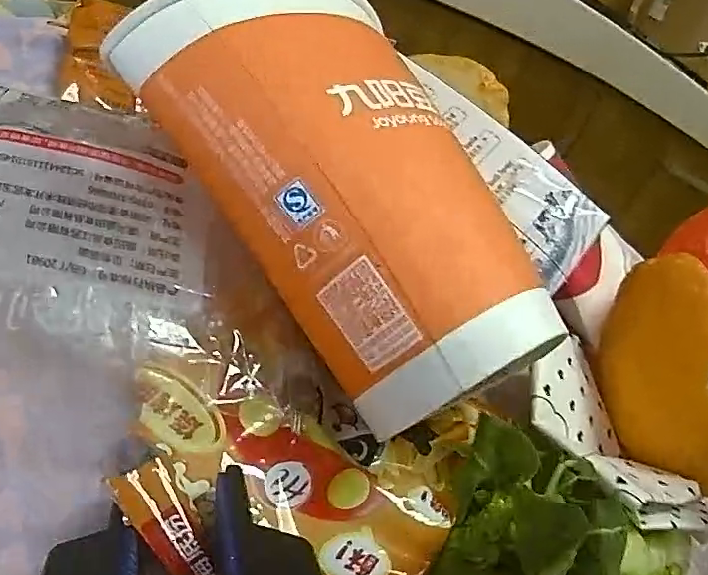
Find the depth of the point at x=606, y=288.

approx. 24.7 centimetres

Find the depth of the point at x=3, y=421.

approx. 11.6 centimetres

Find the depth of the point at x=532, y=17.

approx. 42.1 centimetres

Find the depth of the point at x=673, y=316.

approx. 18.0 centimetres

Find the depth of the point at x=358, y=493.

approx. 12.2 centimetres

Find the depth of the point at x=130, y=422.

approx. 13.2 centimetres

